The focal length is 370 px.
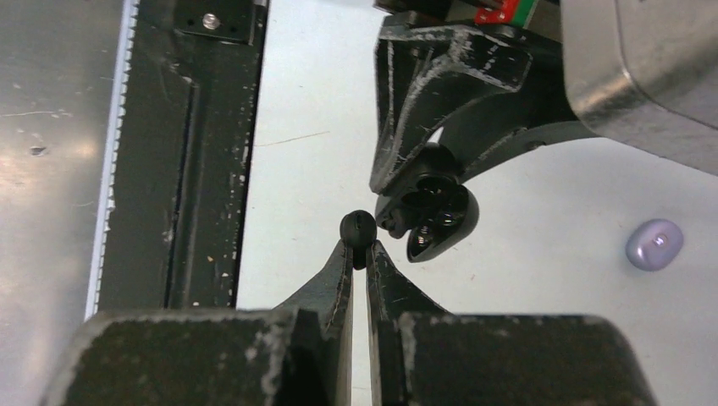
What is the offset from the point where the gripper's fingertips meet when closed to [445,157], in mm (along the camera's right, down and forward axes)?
(39, -38, 17)

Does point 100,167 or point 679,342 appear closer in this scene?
point 100,167

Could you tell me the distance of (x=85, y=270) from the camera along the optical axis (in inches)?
13.22

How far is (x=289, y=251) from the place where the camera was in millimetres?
366

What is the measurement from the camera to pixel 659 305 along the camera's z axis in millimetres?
424

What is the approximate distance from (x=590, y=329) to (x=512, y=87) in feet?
0.253

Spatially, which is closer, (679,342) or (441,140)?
(441,140)

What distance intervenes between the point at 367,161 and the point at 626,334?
36.1 cm

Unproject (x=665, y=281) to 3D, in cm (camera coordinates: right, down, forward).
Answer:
(35.9, 9.1, 42.6)

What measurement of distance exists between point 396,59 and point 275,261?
0.853 feet

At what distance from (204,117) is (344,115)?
137 millimetres

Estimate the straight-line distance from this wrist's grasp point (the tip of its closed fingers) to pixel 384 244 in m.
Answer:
0.232

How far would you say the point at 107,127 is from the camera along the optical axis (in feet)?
1.117

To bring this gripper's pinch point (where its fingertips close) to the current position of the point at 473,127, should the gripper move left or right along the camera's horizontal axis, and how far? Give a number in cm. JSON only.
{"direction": "right", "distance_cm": 5.0}

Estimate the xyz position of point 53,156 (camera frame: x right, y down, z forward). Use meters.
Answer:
(-0.286, -0.044, 0.334)

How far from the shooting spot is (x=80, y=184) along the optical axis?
337mm

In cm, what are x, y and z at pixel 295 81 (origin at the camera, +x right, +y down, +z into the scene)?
(-6.8, -12.5, 36.9)

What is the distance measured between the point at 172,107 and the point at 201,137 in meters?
0.039

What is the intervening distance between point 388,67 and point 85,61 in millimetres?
330

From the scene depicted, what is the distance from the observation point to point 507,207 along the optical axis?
15.70 inches

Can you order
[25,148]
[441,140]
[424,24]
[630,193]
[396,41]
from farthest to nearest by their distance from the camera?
[630,193] → [25,148] → [441,140] → [396,41] → [424,24]

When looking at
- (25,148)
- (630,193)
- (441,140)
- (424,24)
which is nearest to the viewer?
(424,24)

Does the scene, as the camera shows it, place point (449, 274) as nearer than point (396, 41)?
No

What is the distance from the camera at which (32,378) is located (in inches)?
12.93

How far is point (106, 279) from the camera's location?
33.6 centimetres

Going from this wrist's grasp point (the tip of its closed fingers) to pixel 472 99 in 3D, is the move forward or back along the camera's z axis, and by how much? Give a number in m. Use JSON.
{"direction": "back", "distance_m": 0.032}

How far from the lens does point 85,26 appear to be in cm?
34.0
